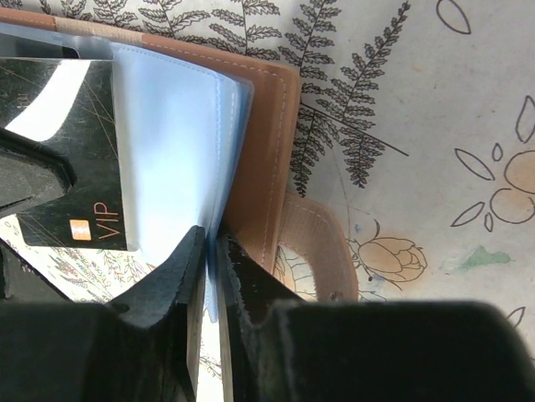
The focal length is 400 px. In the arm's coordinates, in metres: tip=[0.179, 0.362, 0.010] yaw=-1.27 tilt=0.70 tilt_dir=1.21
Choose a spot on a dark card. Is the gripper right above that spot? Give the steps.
Dark card: at (47, 95)
Going straight down, the gripper lands at: (221, 225)
Gap right in the image ~ -0.067 m
Gap up in the image ~ 0.046 m
Image right, in the arm's axes = (cos(yaw), sin(yaw)) = (cos(-1.27), sin(-1.27)) = (0.296, -0.955)
Image up, in the arm's axes = (-sin(yaw), cos(yaw)) = (0.955, 0.296)
Move = gap right * image right + gap up * image up = -0.067 * (0.296, -0.955) + 0.046 * (0.955, 0.296) = (0.024, 0.078) m
Goal = tip + move = (0.179, 0.362) + (0.024, 0.078) = (0.203, 0.440) m
Distance to move = sqrt(0.024**2 + 0.078**2) = 0.082 m
Lined up (within 0.02 m)? 0.082 >= 0.02, so no
